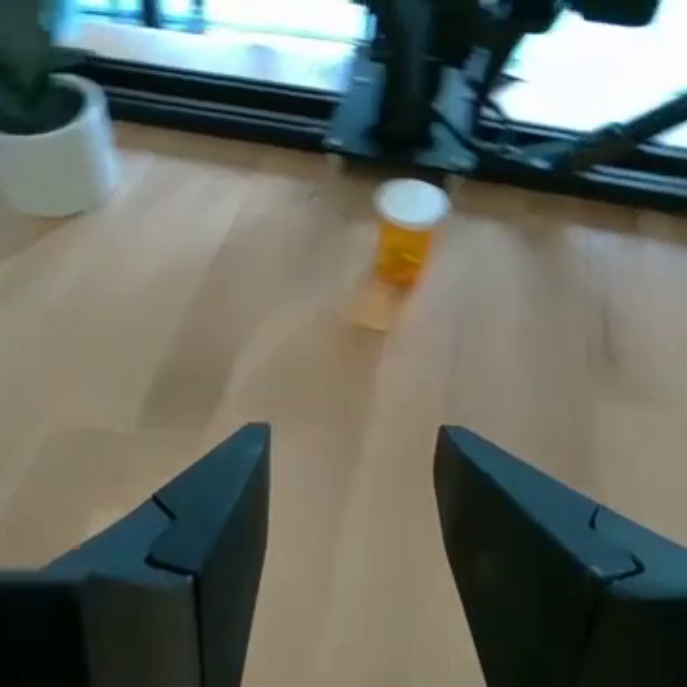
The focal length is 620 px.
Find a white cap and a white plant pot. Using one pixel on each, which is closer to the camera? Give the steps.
White cap: pixel (411, 201), depth ≈ 42.6 cm
White plant pot: pixel (54, 168), depth ≈ 48.0 cm
Depths: 42.6 < 48.0
Answer: white cap
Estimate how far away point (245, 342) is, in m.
0.436
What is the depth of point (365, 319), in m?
0.449
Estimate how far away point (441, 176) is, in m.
0.546
